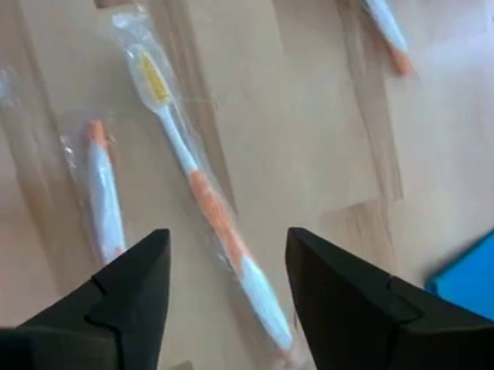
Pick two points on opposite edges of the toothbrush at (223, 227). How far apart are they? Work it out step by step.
Physical size ≈ 19.1 cm
Endpoints: (130, 46), (295, 366)
Apparent size = √((295 - 130)² + (366 - 46)²) = 360 px
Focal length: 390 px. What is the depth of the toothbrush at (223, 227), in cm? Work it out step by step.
Distance = focal length × physical size / apparent size = 390 × 19.1 / 360 = 20.7 cm
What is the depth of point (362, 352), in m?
0.07
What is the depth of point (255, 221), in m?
0.21
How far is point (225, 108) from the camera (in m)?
0.20
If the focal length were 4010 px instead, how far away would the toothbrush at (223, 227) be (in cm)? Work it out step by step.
Distance = focal length × physical size / apparent size = 4010 × 19.1 / 360 = 212.8 cm
